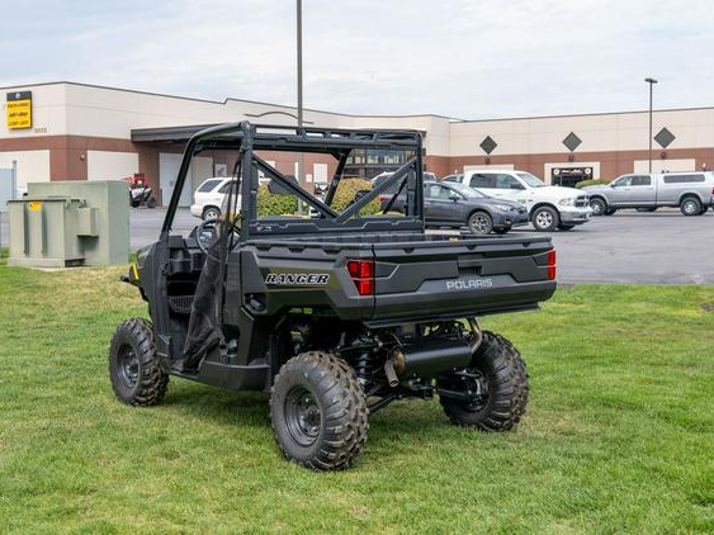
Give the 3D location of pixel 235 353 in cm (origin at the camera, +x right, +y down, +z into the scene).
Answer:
(-80, 56, 650)

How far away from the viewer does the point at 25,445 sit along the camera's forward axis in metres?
6.28

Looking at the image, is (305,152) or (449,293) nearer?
(449,293)

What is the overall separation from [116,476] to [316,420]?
1.22 meters

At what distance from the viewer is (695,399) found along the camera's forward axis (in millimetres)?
7477

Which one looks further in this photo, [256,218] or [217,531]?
[256,218]

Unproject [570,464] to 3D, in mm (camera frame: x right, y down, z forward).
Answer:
(1232, 1141, 5787)

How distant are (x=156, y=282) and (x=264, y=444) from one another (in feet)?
5.07

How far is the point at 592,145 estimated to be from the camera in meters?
68.4

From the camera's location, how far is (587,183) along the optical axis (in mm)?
54966

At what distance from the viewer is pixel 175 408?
7.46 m

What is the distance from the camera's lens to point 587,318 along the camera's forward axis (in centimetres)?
1185

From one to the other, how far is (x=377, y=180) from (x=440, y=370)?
1572 millimetres

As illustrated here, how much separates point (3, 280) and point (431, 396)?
10386 mm

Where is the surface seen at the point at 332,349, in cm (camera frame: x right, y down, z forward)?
(-15, 51, 622)

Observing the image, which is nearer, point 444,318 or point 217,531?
point 217,531

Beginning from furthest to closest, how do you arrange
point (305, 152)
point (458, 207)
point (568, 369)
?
point (458, 207) → point (568, 369) → point (305, 152)

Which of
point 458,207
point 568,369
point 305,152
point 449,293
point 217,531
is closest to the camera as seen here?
point 217,531

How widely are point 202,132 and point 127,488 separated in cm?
258

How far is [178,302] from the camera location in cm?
716

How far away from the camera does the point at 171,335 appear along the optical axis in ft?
23.2

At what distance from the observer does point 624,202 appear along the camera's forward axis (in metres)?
39.9

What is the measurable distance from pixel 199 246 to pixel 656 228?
24.0 m
